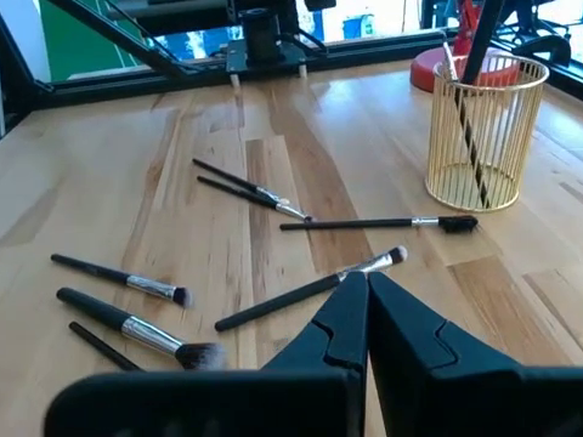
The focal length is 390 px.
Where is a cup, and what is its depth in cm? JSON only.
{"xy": [486, 128], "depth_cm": 28.0}
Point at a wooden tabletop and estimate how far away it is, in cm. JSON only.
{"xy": [570, 279], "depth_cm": 25.1}
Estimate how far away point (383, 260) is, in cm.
27.4
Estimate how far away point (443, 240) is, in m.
0.289
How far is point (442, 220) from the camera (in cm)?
29.9
